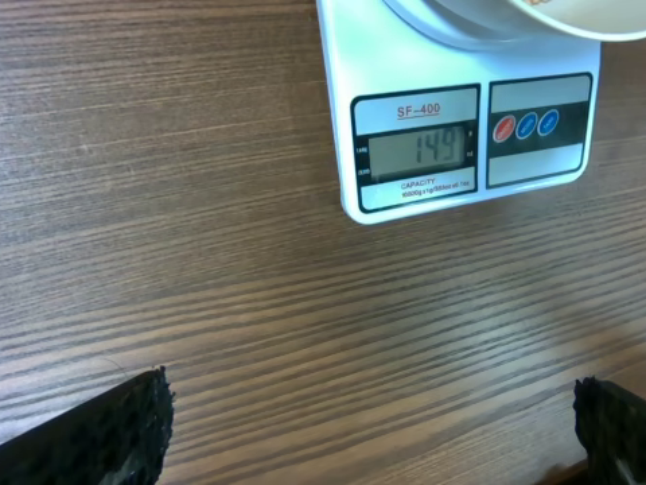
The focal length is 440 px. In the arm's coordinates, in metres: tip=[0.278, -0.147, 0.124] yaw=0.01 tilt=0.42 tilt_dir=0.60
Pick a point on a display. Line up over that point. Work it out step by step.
Display: at (424, 150)
Spot straight below the gripper: (287, 252)
Gap right in the picture: about 0.066 m
Gap up in the picture: about 0.051 m
Picture right, in the arm's axes = (cos(yaw), sin(yaw)) = (cos(0.01), sin(0.01)) = (1.000, 0.010)
Picture up, in the arm's axes = (-sin(yaw), cos(yaw)) = (-0.010, 1.000)
Move = gap right * picture right + gap up * picture up = 0.066 * (1.000, 0.010) + 0.051 * (-0.010, 1.000) = (0.065, 0.052) m
Goal = tip + move = (0.278, -0.147) + (0.065, 0.052) = (0.343, -0.095) m
Distance to move = sqrt(0.065^2 + 0.052^2) = 0.083 m
Lined up before the move (within 0.02 m)? 0.083 >= 0.02, so no
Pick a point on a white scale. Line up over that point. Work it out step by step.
White scale: at (462, 101)
Spot straight below the gripper: (287, 252)
Gap right in the picture: about 0.084 m
Gap up in the picture: about 0.074 m
Picture right, in the arm's axes = (cos(yaw), sin(yaw)) = (cos(0.01), sin(0.01)) = (1.000, 0.010)
Picture up, in the arm's axes = (-sin(yaw), cos(yaw)) = (-0.010, 1.000)
Move = gap right * picture right + gap up * picture up = 0.084 * (1.000, 0.010) + 0.074 * (-0.010, 1.000) = (0.083, 0.075) m
Goal = tip + move = (0.278, -0.147) + (0.083, 0.075) = (0.361, -0.072) m
Distance to move = sqrt(0.083^2 + 0.075^2) = 0.112 m
Lined up before the move (within 0.02 m)? 0.112 >= 0.02, so no
